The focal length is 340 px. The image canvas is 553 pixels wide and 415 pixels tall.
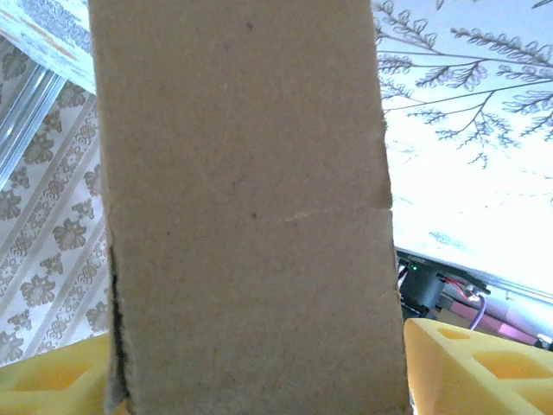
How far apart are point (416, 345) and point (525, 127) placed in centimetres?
8.6

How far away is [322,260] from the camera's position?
2.49 inches

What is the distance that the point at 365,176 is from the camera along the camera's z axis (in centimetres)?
6.4

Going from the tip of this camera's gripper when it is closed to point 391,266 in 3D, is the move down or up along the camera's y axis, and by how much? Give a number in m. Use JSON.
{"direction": "up", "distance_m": 0.024}

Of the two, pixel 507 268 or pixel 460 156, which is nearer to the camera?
pixel 460 156

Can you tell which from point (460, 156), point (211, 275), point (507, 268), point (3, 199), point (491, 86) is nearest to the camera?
point (211, 275)

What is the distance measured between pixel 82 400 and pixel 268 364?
0.033 metres

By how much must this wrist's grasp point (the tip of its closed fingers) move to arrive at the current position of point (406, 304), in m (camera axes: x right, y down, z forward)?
(0.211, 0.127, 0.465)

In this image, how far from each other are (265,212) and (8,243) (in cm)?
85.5

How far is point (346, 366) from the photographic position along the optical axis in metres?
0.066

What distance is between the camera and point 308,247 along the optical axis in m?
0.063

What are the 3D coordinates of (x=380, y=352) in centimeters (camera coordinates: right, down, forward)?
(2.0, 2.9, 6.7)

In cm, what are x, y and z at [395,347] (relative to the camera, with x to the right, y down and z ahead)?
(2.3, 2.8, 6.7)

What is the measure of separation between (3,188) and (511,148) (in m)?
0.866

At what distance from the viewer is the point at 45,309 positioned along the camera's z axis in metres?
0.723

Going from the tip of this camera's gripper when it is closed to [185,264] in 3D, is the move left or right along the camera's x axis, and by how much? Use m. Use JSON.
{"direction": "left", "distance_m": 0.018}

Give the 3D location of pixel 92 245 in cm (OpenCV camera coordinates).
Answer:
(-41.2, 8.3, 73.8)

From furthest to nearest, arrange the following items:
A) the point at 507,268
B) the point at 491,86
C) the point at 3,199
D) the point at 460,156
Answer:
the point at 3,199 → the point at 507,268 → the point at 460,156 → the point at 491,86

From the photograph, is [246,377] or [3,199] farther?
[3,199]

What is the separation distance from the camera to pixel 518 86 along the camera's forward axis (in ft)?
0.325

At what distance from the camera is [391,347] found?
6.7 cm

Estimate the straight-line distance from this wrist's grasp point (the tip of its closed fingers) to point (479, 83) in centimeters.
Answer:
9.8

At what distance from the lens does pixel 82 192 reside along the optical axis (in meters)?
0.727

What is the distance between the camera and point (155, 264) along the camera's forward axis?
0.191 ft

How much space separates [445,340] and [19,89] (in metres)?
0.831

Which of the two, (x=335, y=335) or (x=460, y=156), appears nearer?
(x=335, y=335)

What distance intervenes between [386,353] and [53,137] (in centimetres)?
83.1
